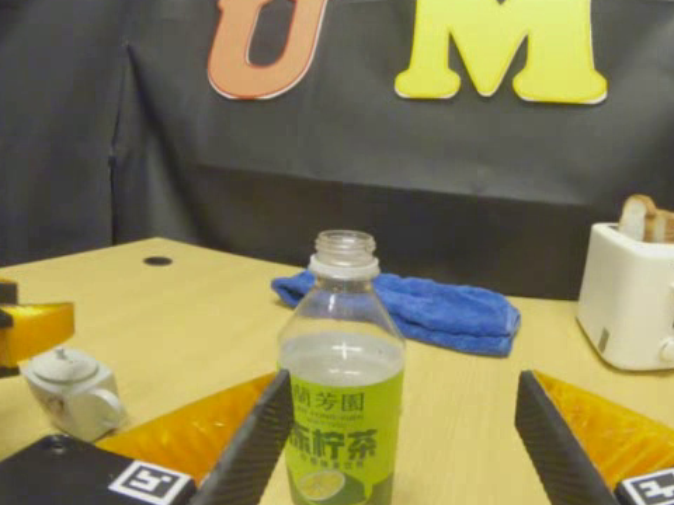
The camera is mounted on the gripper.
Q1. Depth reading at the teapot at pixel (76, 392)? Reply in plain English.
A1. Measured from the camera, the teapot at pixel (76, 392) is 256 mm away.

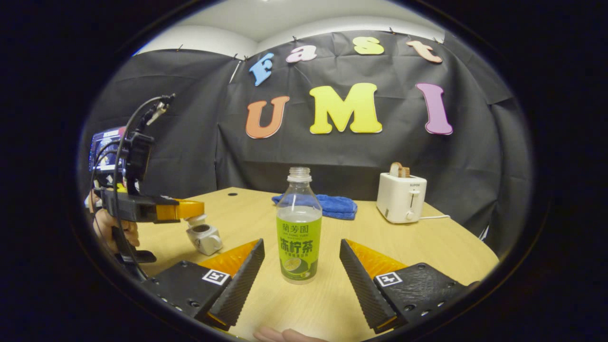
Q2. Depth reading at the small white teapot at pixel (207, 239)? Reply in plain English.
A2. Measured from the camera, the small white teapot at pixel (207, 239) is 216 mm away.

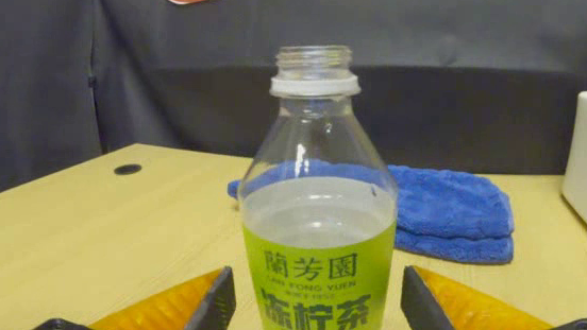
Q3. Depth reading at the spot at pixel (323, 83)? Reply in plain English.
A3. Measured from the camera, the spot at pixel (323, 83) is 111 mm away.

